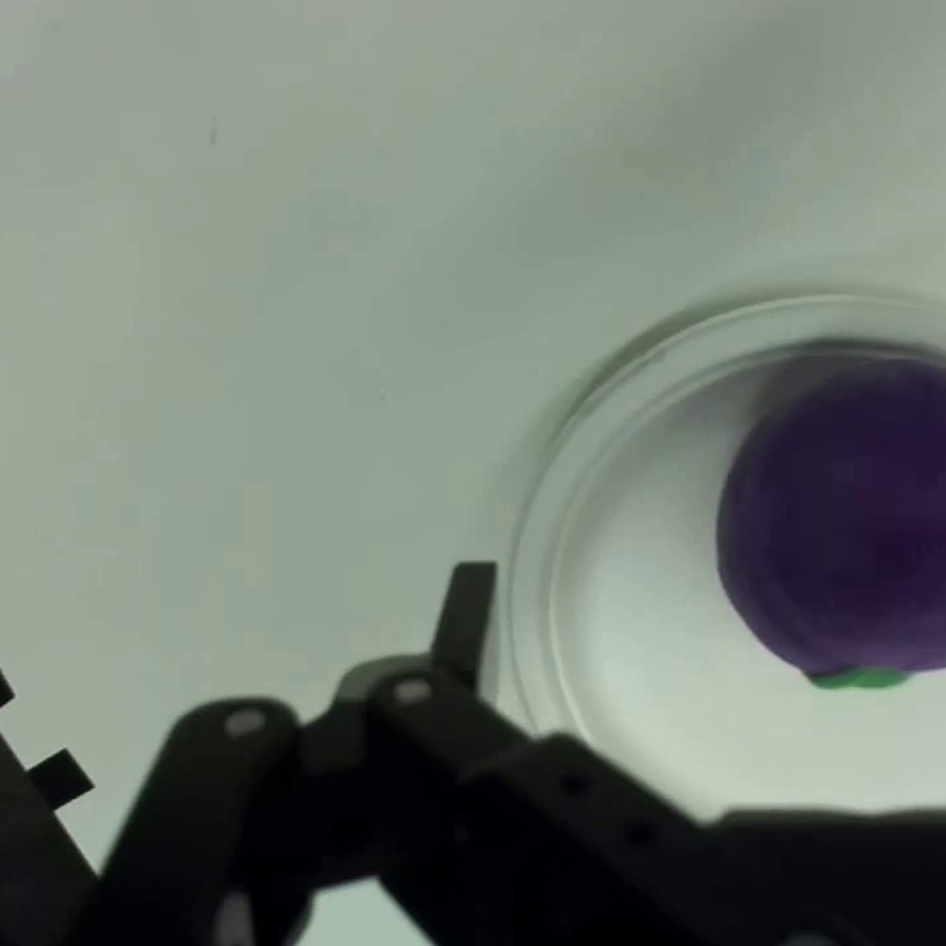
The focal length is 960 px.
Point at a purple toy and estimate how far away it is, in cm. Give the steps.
Location: (890, 514)
Opposite edges: (870, 365), (901, 673)
Size in pixels = sqrt((901 - 870)^2 + (673 - 365)^2) = 310 px
Physical size ≈ 7.2 cm
Distance from the camera = focal length * physical size / size in pixels = 960 * 7.2 / 310 = 22.3 cm
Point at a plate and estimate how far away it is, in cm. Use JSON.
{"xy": [640, 644], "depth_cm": 28.7}
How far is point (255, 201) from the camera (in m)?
0.283
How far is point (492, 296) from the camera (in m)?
0.273
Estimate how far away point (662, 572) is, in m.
0.280
